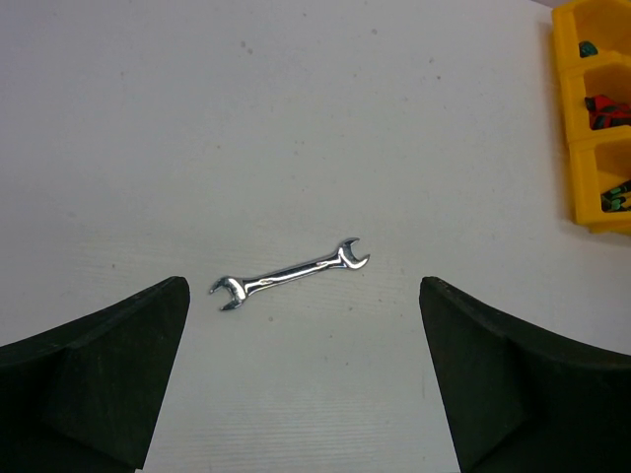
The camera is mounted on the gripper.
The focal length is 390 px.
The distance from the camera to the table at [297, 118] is 44.3cm.
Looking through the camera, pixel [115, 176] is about 36.8cm away.
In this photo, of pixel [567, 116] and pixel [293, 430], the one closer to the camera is pixel [293, 430].
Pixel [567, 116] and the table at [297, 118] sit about 39.5cm from each other.
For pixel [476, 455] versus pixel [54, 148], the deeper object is pixel [54, 148].
